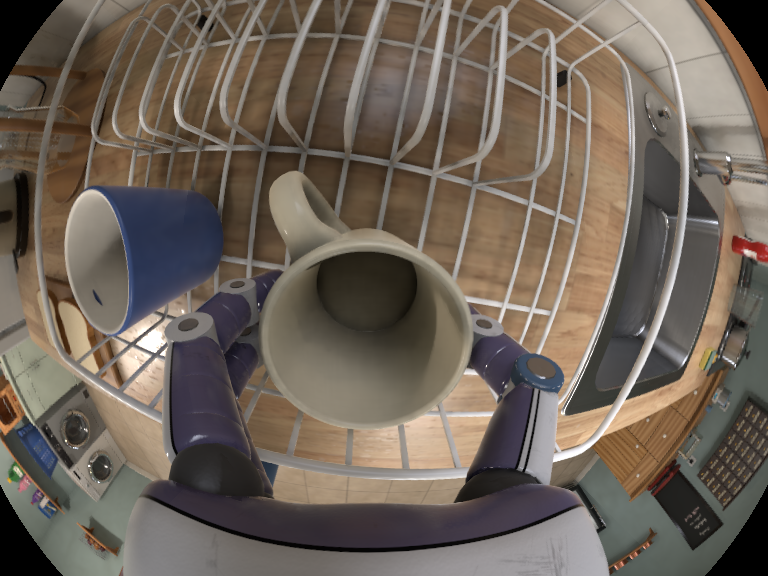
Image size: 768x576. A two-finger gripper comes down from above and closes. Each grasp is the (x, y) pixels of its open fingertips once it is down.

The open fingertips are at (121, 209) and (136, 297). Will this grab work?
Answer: No

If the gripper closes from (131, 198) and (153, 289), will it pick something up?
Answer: No

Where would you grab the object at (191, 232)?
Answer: [[122, 177], [146, 324]]

